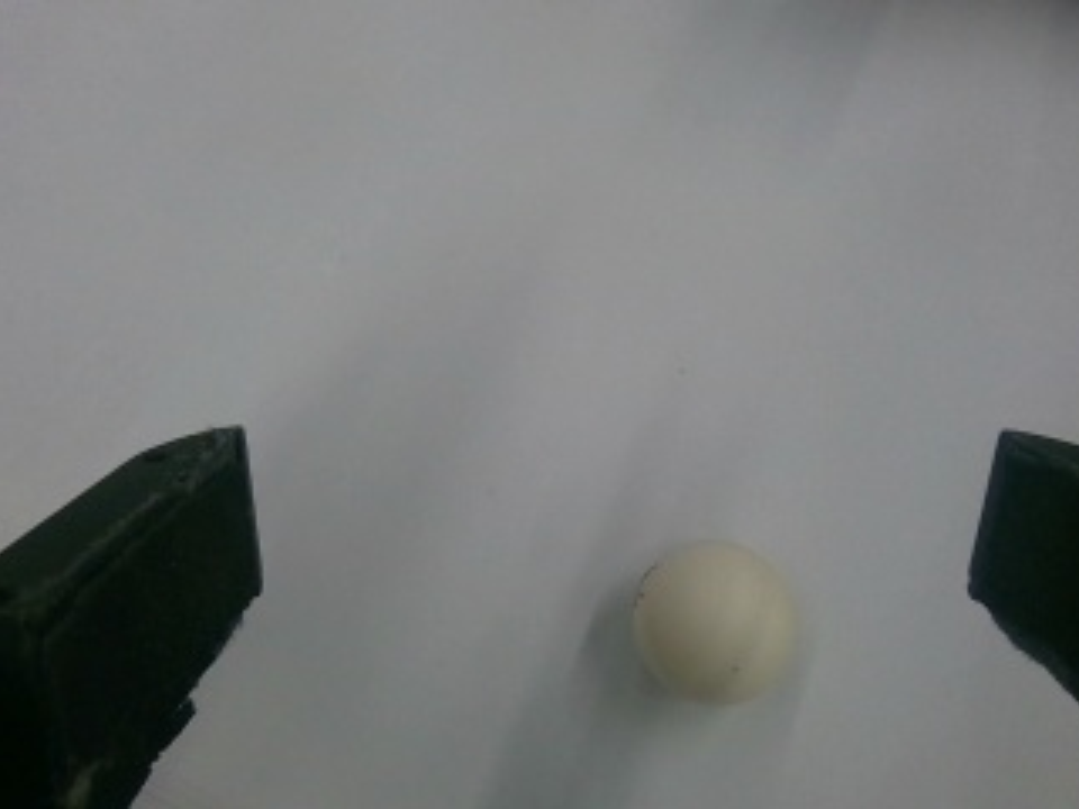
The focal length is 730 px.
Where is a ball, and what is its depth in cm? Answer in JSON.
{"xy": [713, 618], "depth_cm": 16.9}
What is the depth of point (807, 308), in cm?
25.1
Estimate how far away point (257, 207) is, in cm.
27.6
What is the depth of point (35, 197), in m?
0.281
